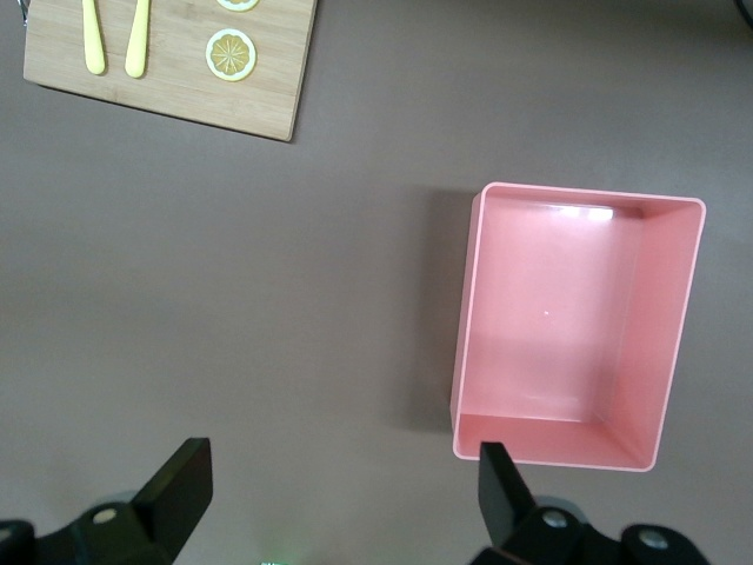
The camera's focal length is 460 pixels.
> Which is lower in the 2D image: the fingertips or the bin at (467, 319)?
The fingertips are lower in the 2D image.
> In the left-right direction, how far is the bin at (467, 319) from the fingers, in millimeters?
For the bin at (467, 319): 113 millimeters right.
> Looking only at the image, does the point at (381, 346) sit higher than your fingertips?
Yes.
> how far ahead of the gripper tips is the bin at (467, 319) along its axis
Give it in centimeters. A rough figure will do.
Roughly 35 centimeters.
